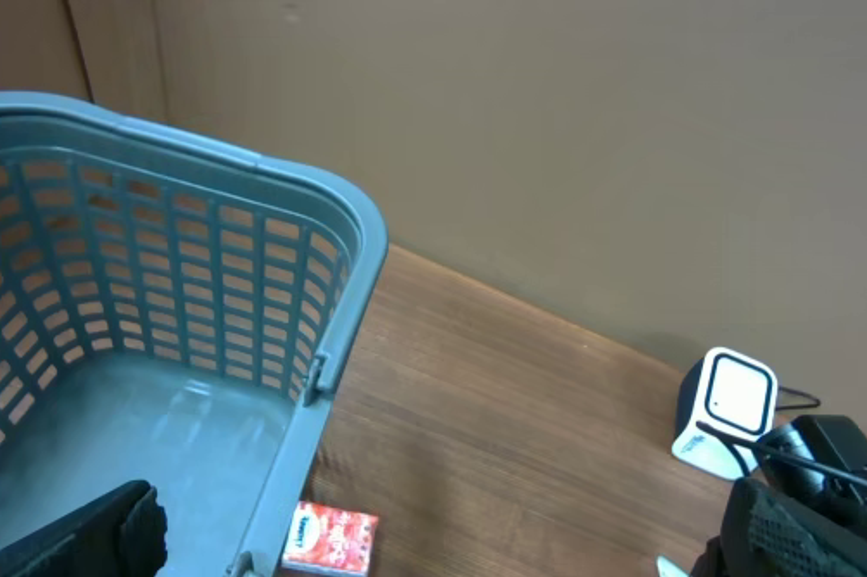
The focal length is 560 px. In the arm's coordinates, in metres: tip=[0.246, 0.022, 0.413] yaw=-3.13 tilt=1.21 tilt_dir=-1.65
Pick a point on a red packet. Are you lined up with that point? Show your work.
Red packet: at (330, 538)
Going straight down, the gripper lands: below the picture
Offset right in the picture ≈ -0.008 m
Offset up in the picture ≈ 0.139 m
Picture right, in the arm's axes = (cos(yaw), sin(yaw)) = (cos(-3.13), sin(-3.13)) = (-1.000, -0.012)
Picture up, in the arm's axes = (-sin(yaw), cos(yaw)) = (0.012, -1.000)
Move = offset right × picture right + offset up × picture up = -0.008 × (-1.000, -0.012) + 0.139 × (0.012, -1.000) = (0.010, -0.139) m
Goal = tip + move = (0.246, 0.022) + (0.010, -0.139) = (0.256, -0.117) m
Distance to move = √(0.010² + (-0.139)²) = 0.139 m
Lined up (within 0.02 m)? 0.139 ≥ 0.02, so no
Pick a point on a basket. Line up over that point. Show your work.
Basket: at (139, 265)
Going straight down, the gripper lands: below the picture
Offset right in the picture ≈ -0.195 m
Offset up in the picture ≈ 0.292 m
Picture right, in the arm's axes = (cos(yaw), sin(yaw)) = (cos(-3.13), sin(-3.13)) = (-1.000, -0.012)
Picture up, in the arm's axes = (-sin(yaw), cos(yaw)) = (0.012, -1.000)
Move = offset right × picture right + offset up × picture up = -0.195 × (-1.000, -0.012) + 0.292 × (0.012, -1.000) = (0.199, -0.290) m
Goal = tip + move = (0.246, 0.022) + (0.199, -0.290) = (0.445, -0.268) m
Distance to move = √(0.199² + (-0.290)²) = 0.352 m
Already lined up (within 0.02 m)? 0.352 ≥ 0.02, so no
